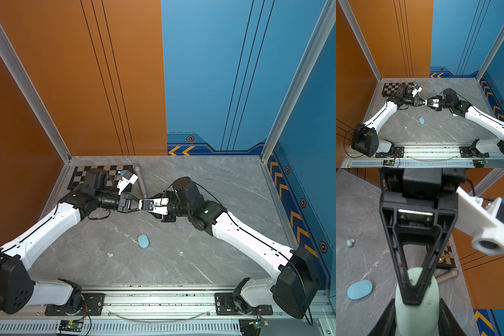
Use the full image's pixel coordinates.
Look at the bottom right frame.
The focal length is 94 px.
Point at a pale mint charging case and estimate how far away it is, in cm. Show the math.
Position in the image: (417, 313)
Edge pixels: (395, 305), (439, 305)
Size in the image = 439 - 395 = 44 px
Actual size ≈ 3.9 cm
Distance = focal length · actual size / size in the image = 94 · 3.9 / 44 = 8.3 cm
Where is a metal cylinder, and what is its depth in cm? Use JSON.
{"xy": [447, 275], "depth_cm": 44.8}
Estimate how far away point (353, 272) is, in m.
0.283
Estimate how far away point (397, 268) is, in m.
0.081
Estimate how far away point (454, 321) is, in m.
0.065
